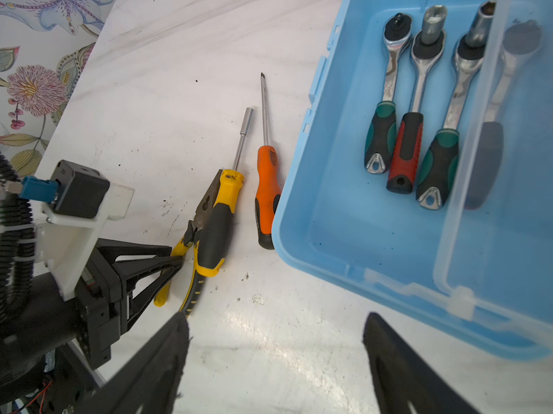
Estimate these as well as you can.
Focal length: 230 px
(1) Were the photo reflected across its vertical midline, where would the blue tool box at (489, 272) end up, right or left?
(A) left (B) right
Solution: (A)
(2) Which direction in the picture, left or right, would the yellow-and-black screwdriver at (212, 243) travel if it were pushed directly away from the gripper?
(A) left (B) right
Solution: (A)
